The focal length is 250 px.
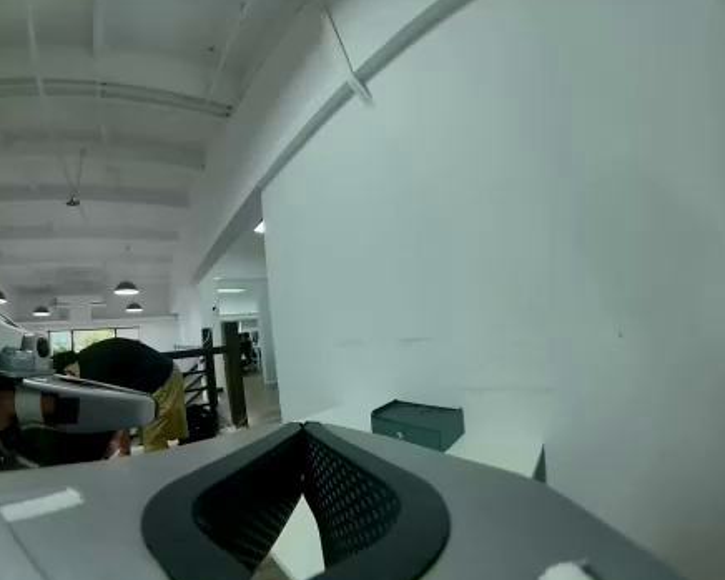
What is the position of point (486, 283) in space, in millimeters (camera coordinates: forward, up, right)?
(645, 19, 323)

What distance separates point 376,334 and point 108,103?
3324 mm

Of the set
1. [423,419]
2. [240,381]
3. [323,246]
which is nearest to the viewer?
[423,419]

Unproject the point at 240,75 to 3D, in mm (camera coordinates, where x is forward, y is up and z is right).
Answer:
(1739, 2018, -1009)

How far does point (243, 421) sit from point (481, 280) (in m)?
2.516

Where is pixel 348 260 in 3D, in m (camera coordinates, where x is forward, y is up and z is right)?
(0.993, 0.119, -0.054)

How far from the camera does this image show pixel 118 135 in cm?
184.4

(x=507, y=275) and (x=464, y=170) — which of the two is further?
(x=464, y=170)

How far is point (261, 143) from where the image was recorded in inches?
61.15

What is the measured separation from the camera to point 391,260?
0.855 meters

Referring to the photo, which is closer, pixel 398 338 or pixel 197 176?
pixel 398 338

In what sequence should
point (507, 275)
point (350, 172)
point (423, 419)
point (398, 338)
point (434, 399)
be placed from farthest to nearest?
point (350, 172)
point (398, 338)
point (434, 399)
point (423, 419)
point (507, 275)

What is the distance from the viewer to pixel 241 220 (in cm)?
197.7

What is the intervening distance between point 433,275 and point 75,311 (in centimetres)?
675.3

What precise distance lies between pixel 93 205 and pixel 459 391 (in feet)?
17.087

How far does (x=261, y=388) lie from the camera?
332.1 cm

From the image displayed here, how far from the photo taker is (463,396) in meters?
0.673

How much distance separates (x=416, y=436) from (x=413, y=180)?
0.755 m

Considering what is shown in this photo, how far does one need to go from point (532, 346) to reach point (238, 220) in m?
2.169

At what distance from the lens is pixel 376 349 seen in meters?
0.894

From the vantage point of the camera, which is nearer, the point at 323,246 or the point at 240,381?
the point at 323,246

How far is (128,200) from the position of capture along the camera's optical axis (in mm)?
2788

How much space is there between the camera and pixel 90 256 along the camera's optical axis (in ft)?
11.281
